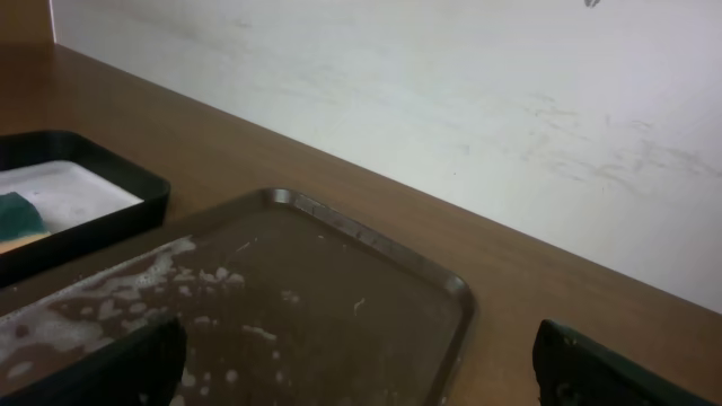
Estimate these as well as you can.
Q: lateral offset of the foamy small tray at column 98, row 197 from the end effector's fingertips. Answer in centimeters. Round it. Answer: 28 cm to the left, roughly.
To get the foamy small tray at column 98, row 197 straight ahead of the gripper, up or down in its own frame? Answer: It's down.
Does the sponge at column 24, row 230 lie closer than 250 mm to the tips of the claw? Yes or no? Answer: no
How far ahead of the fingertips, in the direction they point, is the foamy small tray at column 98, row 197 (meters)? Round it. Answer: Estimated 0.29 m.
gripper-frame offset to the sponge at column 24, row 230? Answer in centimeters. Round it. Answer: The gripper should go 27 cm to the left, 7 cm down and 19 cm forward.
